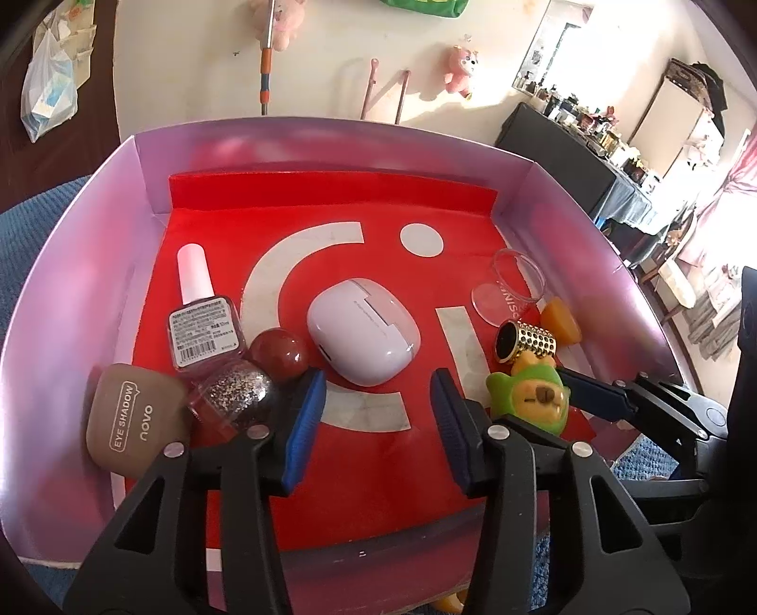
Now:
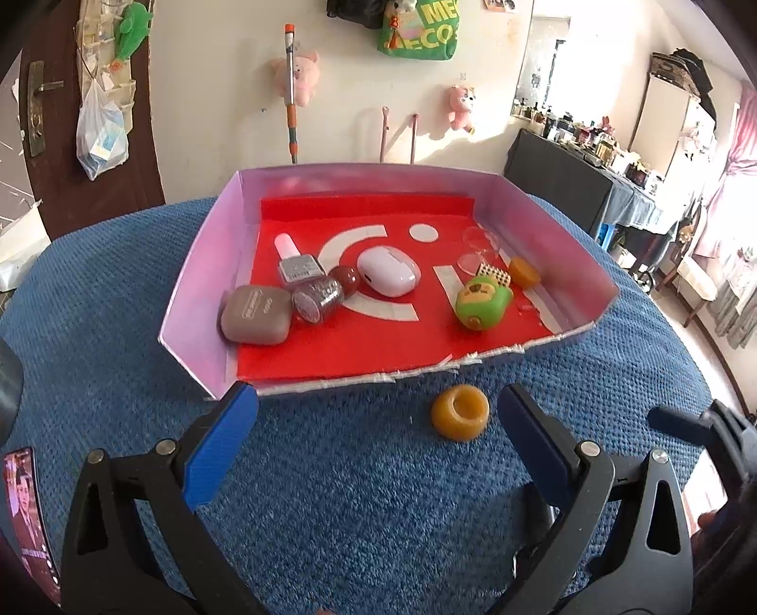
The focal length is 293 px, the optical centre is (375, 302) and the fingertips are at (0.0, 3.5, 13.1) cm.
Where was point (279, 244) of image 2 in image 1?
[183, 267]
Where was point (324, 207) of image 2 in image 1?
[272, 189]
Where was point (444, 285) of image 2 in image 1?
[453, 348]
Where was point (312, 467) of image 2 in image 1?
out of view
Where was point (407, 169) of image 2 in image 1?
[400, 134]
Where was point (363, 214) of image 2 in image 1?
[329, 201]
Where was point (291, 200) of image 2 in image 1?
[220, 177]
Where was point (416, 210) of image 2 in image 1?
[410, 200]
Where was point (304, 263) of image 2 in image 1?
[210, 321]
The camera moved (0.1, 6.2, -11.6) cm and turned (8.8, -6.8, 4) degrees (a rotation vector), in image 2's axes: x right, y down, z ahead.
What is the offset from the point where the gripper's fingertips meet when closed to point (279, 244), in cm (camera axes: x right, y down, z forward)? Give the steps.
Same point in image 1: (183, 267)
Lens distortion: large, but it mostly cancels out here
Corrected for the turn = (183, 267) rotated by (-8.8, 6.8, -4) degrees = (230, 324)
Disparity in y = 324 − 244 = 80 px
Pixels from centre = 324 − 302 = 22 px
Depth = (focal length × move down − pixels from centre × move ahead) / disparity = (293 × 6.2 − 22 × (-11.6)) / 80 = (1816.6 − (-255.2)) / 80 = 2071.8 / 80 = 25.9 cm
Right of the camera ≈ -9.0 cm
Down from the camera ≈ -5.4 cm
Offset = (right, down, depth) − fingertips = (-9.0, -5.4, 25.9) − (0.0, 3.5, 13.1) = (-9.0, -8.9, 12.8) cm
Would the fingertips close on that exact spot? no
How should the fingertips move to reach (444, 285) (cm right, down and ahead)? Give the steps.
Same point in image 1: (453, 348)
Lens distortion: small
Corrected for the turn = (453, 348) rotated by (-8.8, 6.8, -4) degrees = (500, 391)
Disparity in y = 391 − 285 = 106 px
Pixels from centre = 391 − 302 = 89 px
Depth = (focal length × move down − pixels from centre × move ahead) / disparity = (293 × 6.2 − 89 × (-11.6)) / 106 = (1816.6 − (-1032.4)) / 106 = 2849 / 106 = 26.9 cm
Right of the camera ≈ 6.5 cm
Down from the camera ≈ -1.6 cm
Offset = (right, down, depth) − fingertips = (6.5, -1.6, 26.9) − (0.0, 3.5, 13.1) = (6.5, -5.1, 13.8) cm
Would the fingertips close on that exact spot? no
